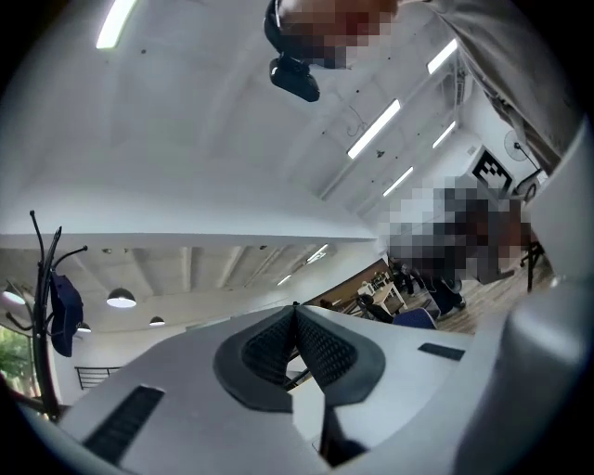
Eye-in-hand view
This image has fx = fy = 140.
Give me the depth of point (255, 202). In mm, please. About 1823 mm.
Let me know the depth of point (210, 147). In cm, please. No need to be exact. It's 176 cm away.
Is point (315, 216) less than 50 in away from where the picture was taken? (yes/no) No.
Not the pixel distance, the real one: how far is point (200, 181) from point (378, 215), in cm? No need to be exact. Looks like 532 cm.
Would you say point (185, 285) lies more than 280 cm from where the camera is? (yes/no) Yes.
